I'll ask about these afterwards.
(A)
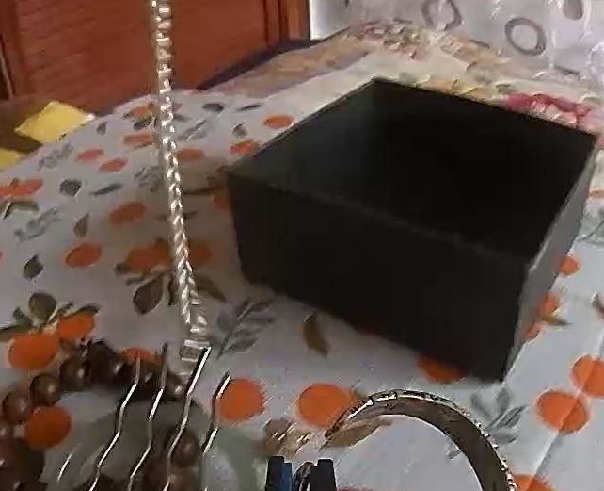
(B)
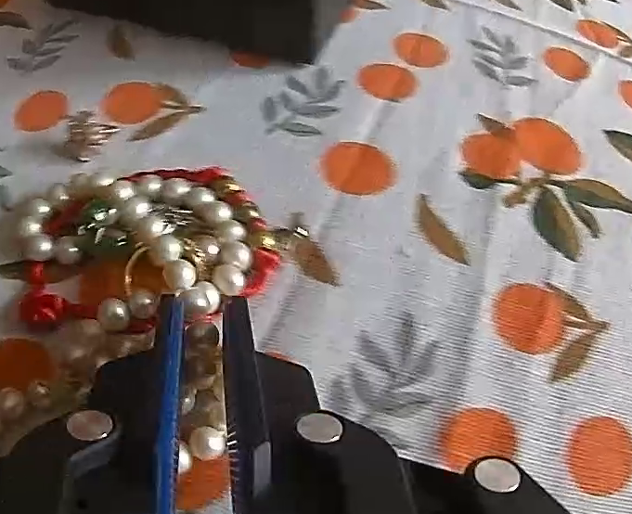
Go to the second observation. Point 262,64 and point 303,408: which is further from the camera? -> point 262,64
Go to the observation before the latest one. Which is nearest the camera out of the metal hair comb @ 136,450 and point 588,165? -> metal hair comb @ 136,450
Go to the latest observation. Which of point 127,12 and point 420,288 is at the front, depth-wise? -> point 420,288
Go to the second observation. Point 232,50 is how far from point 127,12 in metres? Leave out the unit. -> 0.047
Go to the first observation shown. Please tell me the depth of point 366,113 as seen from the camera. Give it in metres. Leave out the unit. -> 0.310
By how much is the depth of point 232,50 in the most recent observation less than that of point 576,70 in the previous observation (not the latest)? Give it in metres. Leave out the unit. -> 1.672
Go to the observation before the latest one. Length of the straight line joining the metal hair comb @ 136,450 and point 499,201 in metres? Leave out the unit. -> 0.211
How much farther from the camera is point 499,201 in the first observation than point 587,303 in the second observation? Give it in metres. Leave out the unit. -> 0.139
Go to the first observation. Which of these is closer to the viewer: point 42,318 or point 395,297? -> point 395,297
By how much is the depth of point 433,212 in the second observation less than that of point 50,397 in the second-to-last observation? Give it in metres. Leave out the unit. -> 0.043
